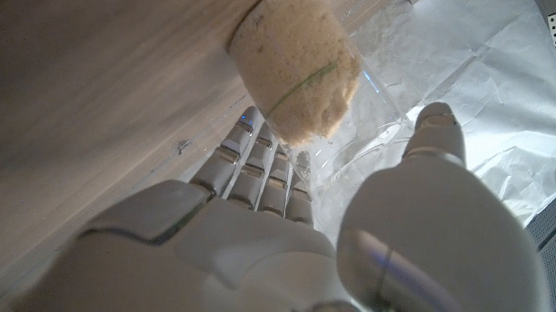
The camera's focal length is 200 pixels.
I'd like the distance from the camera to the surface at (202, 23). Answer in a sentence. In this image, the depth of the surface at (202, 23) is roughly 8.8 centimetres.
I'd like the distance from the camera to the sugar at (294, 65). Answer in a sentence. In this image, the depth of the sugar at (294, 65) is roughly 9.6 centimetres.
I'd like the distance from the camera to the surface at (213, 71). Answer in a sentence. In this image, the depth of the surface at (213, 71) is roughly 13.8 centimetres.
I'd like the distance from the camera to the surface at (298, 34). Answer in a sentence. In this image, the depth of the surface at (298, 34) is roughly 9.4 centimetres.
